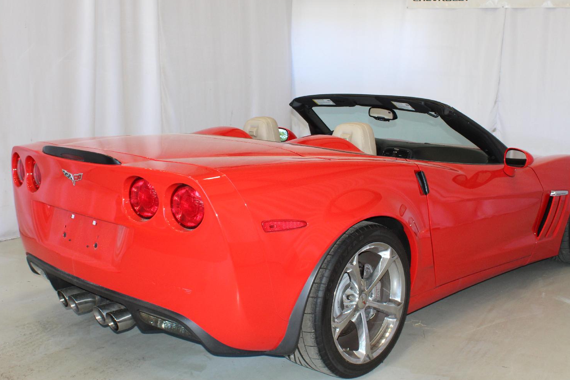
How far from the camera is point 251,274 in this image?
6.29 ft

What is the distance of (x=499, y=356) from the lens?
2.63m

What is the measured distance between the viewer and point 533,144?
7261 millimetres

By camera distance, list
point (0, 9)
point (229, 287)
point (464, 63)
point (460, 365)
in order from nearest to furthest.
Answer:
point (229, 287), point (460, 365), point (0, 9), point (464, 63)

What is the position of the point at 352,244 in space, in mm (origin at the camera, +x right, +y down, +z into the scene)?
(240, 194, 2177)

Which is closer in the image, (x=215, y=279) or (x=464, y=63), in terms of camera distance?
(x=215, y=279)

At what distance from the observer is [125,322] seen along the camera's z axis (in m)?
2.17

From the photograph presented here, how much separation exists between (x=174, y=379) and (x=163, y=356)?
0.72ft

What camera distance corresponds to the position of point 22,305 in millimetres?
3134

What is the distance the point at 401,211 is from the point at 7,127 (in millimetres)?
3321

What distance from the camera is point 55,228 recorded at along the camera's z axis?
91.0 inches

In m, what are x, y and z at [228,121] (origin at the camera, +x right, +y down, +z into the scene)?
(-0.66, -0.80, 7.08)

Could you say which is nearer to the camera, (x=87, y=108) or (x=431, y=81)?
(x=87, y=108)

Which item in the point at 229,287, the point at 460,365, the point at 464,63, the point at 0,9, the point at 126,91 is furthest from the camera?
the point at 464,63

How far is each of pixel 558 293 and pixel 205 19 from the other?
454 cm

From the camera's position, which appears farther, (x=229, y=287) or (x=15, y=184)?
(x=15, y=184)

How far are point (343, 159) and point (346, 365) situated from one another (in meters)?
0.78

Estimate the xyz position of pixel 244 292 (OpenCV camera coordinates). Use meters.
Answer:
(-0.13, 0.32, 1.91)

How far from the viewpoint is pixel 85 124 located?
197 inches

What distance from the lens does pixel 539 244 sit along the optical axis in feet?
11.3

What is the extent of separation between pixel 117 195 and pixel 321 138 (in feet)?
3.63

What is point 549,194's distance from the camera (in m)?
3.47

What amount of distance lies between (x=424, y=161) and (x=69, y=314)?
1861mm
